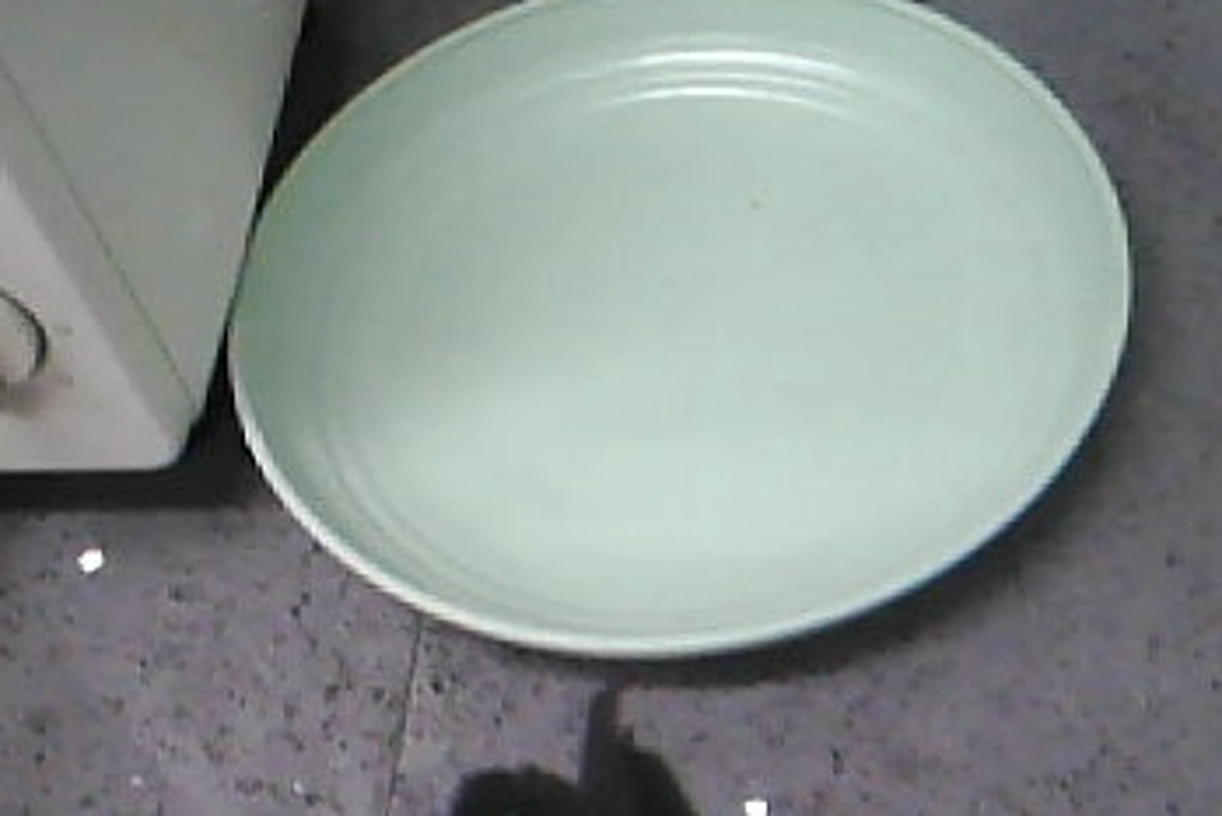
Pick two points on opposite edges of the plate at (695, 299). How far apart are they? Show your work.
Actual span ≈ 19.3 cm
Edges: (235, 387), (1126, 239)
Apparent span = √((1126 - 235)² + (387 - 239)²) = 903 px
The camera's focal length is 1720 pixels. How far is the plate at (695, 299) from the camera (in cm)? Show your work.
Depth = focal length × actual span / apparent span = 1720 × 19.3 / 903 = 36.8 cm
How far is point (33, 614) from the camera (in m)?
0.386
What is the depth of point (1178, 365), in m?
0.378
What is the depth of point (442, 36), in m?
0.481
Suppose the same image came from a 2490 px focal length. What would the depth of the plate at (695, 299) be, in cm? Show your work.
Depth = focal length × actual span / apparent span = 2490 × 19.3 / 903 = 53.2 cm
